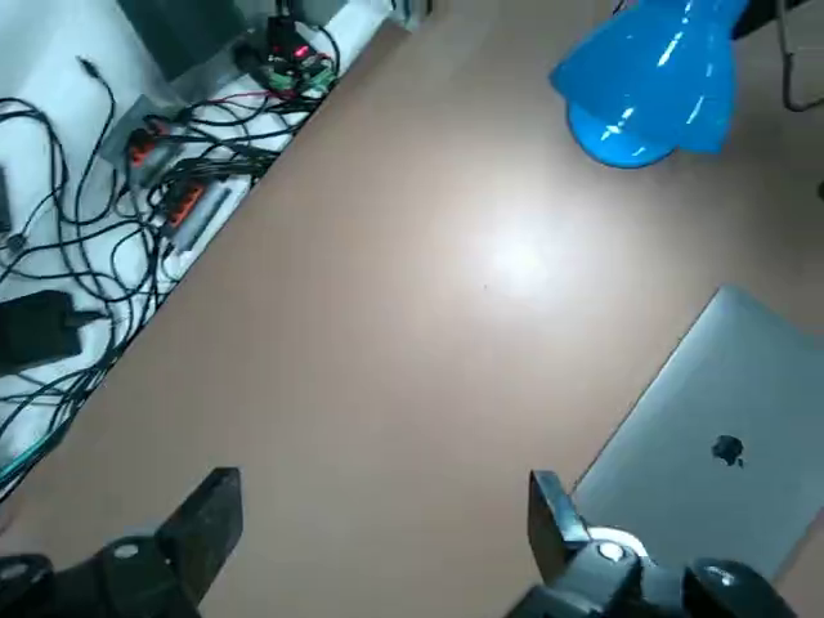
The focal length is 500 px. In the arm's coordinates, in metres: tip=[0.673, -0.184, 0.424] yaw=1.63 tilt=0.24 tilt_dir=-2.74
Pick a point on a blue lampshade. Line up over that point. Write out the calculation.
Blue lampshade: at (648, 84)
Spot straight below the gripper: (443, 398)
Error right in the picture: about 0.126 m
Error up in the picture: about 0.190 m
Picture right, in the arm's axes = (cos(yaw), sin(yaw)) = (cos(1.63), sin(1.63)) = (-0.059, 0.998)
Picture up, in the arm's axes = (-sin(yaw), cos(yaw)) = (-0.998, -0.059)
Move = error right * picture right + error up * picture up = 0.126 * (-0.059, 0.998) + 0.190 * (-0.998, -0.059) = (-0.197, 0.115) m
Goal = tip + move = (0.673, -0.184) + (-0.197, 0.115) = (0.476, -0.069) m
Distance to move = sqrt((-0.197)^2 + 0.115^2) = 0.228 m
Lined up before the move (within 0.02 m)? 0.228 >= 0.02, so no
